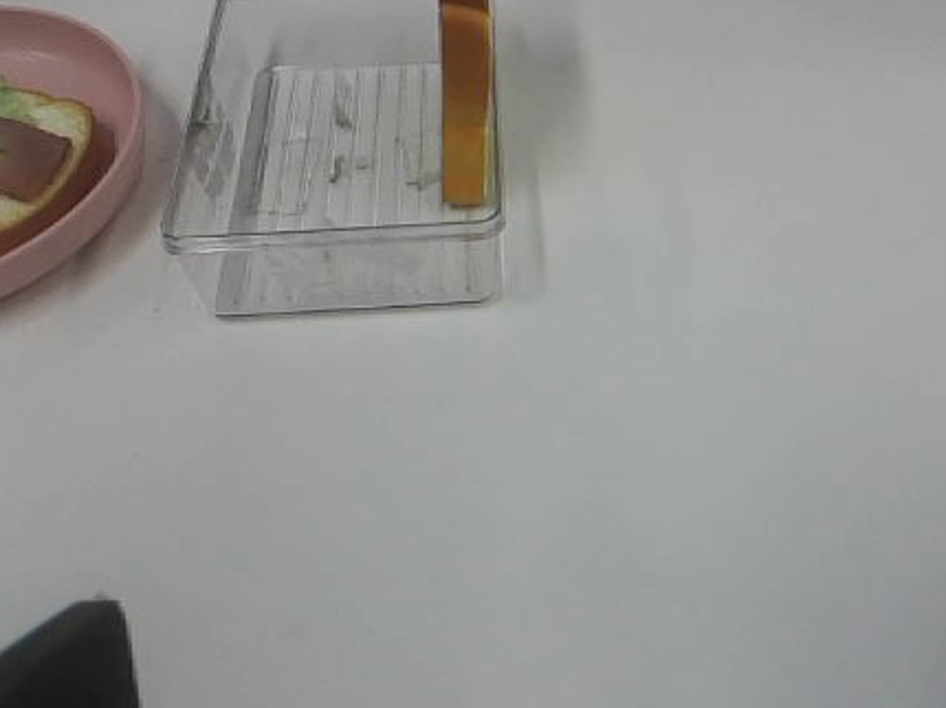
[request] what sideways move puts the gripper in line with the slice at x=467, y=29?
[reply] left by 1.8 cm
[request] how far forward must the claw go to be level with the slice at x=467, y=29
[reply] 34.3 cm
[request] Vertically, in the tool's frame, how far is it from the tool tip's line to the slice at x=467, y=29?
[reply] up by 4.5 cm
